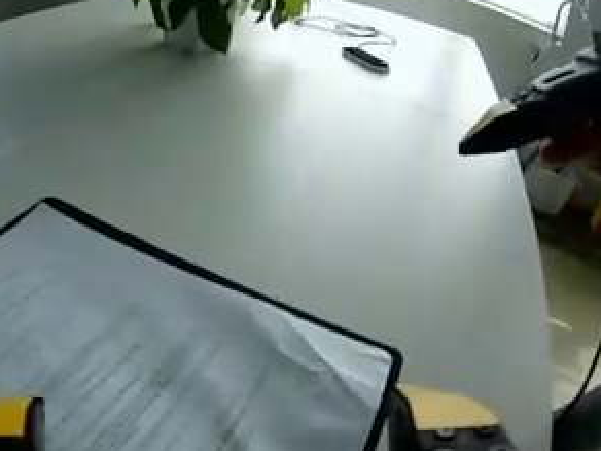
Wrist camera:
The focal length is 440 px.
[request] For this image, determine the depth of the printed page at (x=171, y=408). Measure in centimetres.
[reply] 21 cm
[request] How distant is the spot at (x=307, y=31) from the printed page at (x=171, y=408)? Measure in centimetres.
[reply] 100 cm
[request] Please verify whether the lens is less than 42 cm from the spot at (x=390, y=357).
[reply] yes
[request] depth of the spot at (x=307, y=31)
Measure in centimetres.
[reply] 102 cm
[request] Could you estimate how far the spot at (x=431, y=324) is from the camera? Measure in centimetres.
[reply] 32 cm
